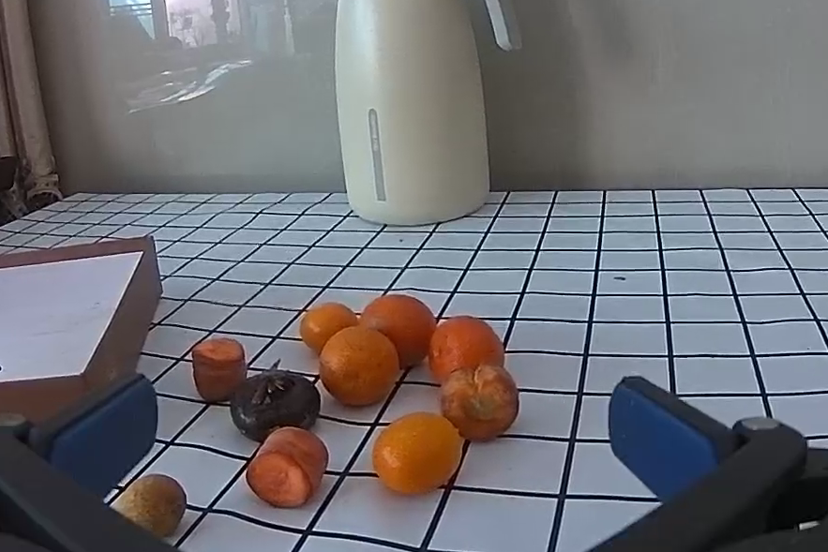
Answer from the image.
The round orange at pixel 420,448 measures 0.04 m across.
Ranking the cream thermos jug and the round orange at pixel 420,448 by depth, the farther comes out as the cream thermos jug.
